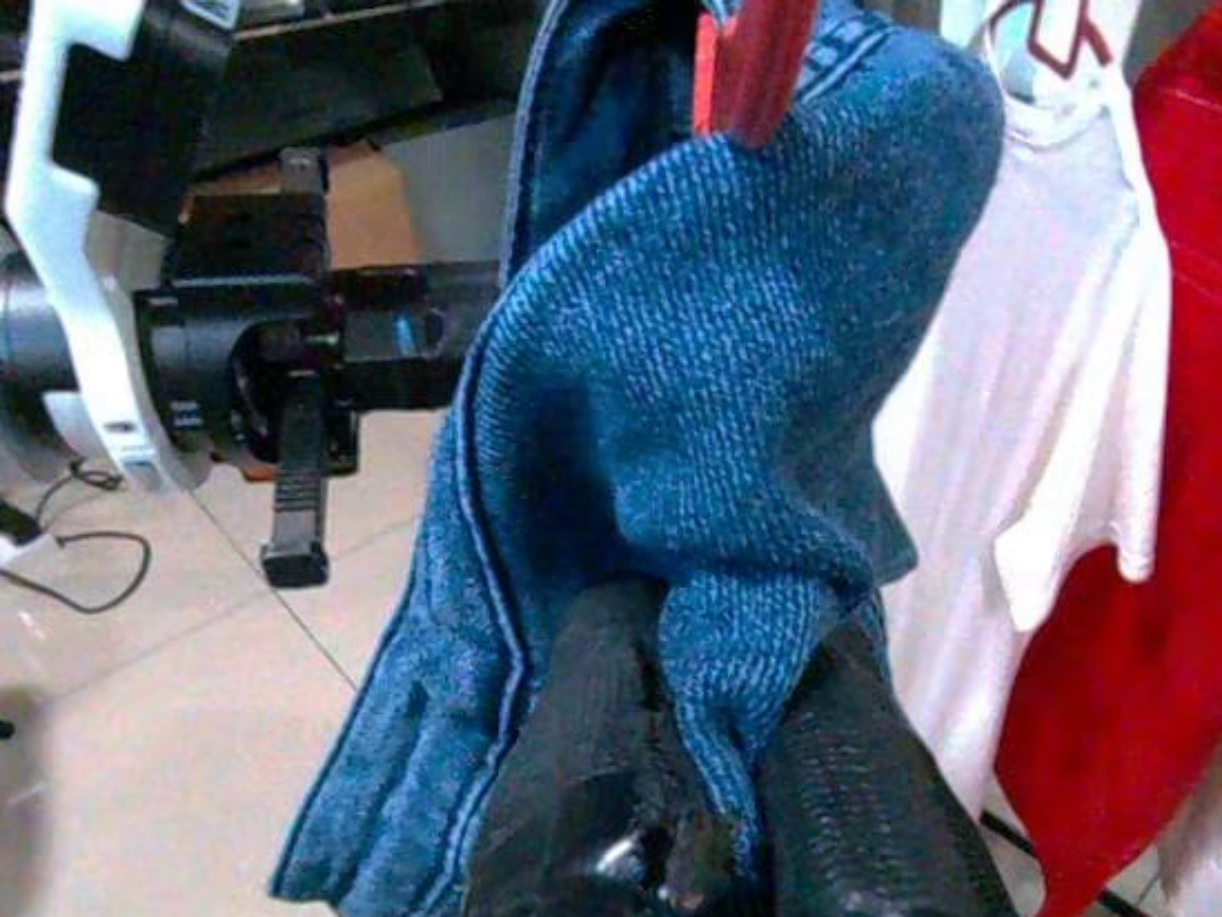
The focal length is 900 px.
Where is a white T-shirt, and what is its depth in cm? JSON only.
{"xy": [1020, 424], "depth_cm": 54.2}
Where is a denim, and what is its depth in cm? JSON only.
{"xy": [708, 317], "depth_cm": 7.0}
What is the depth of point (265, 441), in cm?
20.6
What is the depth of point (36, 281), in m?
0.186
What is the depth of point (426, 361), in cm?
20.3
